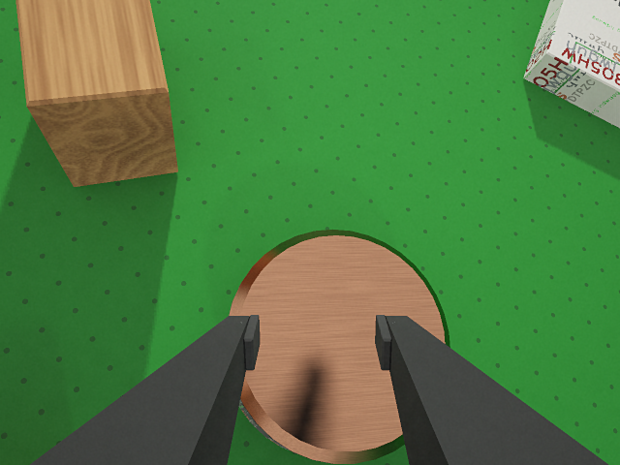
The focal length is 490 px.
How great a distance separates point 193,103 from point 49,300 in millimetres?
110

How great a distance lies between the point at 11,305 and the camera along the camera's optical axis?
0.628ft

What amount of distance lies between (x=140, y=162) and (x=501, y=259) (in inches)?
6.86

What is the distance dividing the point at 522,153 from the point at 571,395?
12.5cm

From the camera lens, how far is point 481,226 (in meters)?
0.25

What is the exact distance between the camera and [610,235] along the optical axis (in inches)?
10.19

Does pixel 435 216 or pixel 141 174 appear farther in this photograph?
pixel 435 216

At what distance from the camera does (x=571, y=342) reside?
233 millimetres

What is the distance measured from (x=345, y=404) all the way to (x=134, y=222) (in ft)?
0.39

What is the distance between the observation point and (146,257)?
8.19 inches

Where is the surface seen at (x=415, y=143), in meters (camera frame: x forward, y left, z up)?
(0.255, -0.055, 0.046)

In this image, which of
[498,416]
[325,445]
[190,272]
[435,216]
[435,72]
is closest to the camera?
[498,416]

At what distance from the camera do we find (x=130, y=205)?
214mm

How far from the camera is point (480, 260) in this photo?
23.9cm

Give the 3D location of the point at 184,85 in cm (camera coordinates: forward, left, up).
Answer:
(24.1, 6.2, 7.2)

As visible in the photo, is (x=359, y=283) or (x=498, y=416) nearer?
(x=498, y=416)

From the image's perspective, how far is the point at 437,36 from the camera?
0.28 metres
